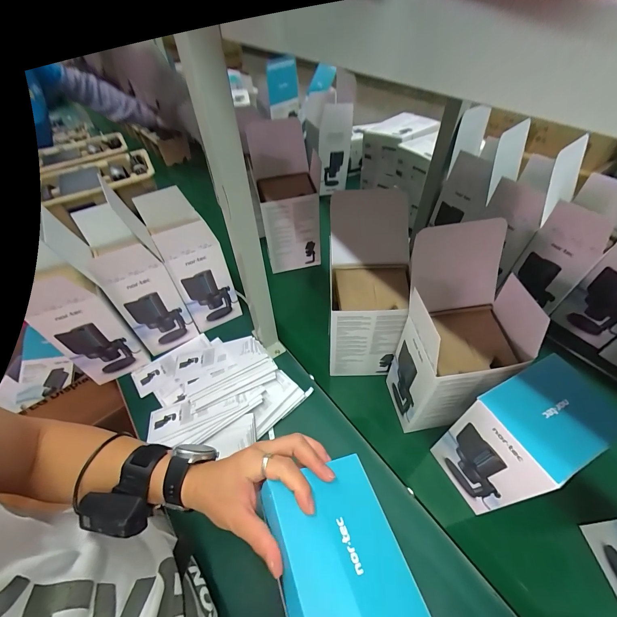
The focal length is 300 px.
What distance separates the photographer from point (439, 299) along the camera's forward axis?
50.2 cm

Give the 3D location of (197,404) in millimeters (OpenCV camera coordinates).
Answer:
(-222, 192, 609)

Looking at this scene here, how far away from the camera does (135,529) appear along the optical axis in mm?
291

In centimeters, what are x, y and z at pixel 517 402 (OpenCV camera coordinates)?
(26.9, 12.1, 39.1)

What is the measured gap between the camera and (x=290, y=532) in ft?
0.89

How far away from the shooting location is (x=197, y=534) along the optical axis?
48.8cm

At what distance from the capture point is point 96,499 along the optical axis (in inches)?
12.34

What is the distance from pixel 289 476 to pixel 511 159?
74.7cm

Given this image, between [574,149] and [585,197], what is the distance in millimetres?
127

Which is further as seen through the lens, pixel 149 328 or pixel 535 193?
pixel 149 328

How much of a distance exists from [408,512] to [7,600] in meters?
0.51

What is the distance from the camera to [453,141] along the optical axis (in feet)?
2.23

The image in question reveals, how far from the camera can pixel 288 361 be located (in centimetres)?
70.9

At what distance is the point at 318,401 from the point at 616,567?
498 mm

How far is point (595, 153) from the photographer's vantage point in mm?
963

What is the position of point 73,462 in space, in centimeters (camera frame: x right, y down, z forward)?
(-26.8, 17.5, 34.7)

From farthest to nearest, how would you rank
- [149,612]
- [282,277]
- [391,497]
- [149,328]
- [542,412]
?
[282,277], [149,328], [391,497], [542,412], [149,612]

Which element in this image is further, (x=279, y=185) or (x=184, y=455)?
(x=279, y=185)

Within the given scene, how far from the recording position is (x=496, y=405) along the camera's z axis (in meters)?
0.39

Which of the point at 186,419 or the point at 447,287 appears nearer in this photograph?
the point at 447,287

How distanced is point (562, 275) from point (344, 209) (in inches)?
17.96

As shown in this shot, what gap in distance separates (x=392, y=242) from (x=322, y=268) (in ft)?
0.90

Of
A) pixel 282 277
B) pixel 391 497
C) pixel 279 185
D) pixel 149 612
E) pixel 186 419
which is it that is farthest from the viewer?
pixel 282 277
